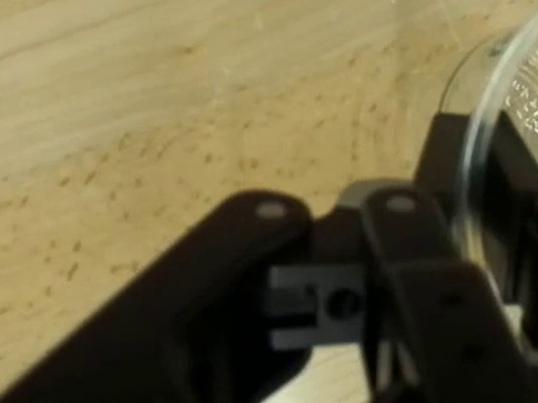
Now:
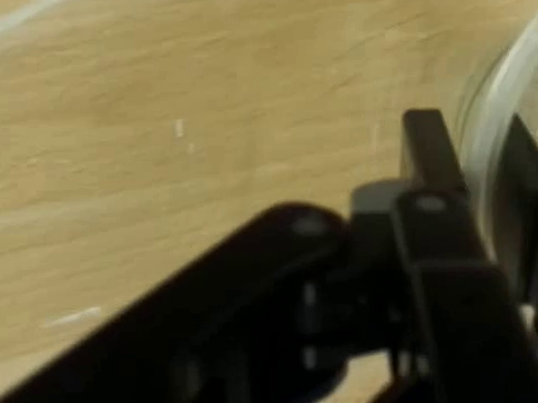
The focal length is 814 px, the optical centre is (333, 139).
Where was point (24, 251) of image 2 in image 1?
out of view
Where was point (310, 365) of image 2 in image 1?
on the gripper
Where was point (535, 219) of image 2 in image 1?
on the gripper
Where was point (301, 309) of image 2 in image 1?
on the gripper
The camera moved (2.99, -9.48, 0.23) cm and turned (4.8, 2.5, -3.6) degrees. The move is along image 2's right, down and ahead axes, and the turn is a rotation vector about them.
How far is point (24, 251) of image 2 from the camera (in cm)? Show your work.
Match in image 1: out of view, so can't triangulate
Depth ≈ 22.6 cm
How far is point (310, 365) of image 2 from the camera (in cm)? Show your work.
Match in image 1: it moves with the camera, so can't triangulate
Depth ≈ 11.8 cm
